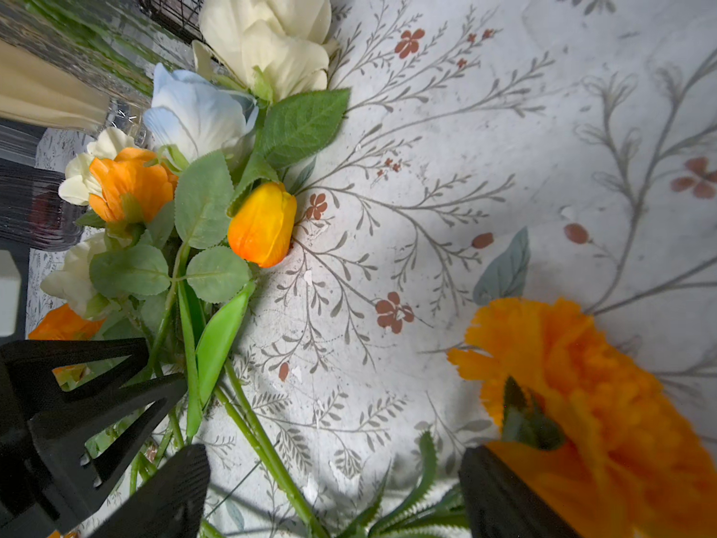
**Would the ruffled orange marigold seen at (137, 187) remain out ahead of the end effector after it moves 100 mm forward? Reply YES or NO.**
YES

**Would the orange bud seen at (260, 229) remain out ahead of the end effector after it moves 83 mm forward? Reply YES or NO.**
YES

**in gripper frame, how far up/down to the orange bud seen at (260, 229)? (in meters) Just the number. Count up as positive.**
0.032

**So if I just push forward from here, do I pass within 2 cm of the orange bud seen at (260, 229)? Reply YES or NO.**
NO

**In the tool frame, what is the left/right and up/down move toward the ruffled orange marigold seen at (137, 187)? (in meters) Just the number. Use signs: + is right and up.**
-0.159, 0.036

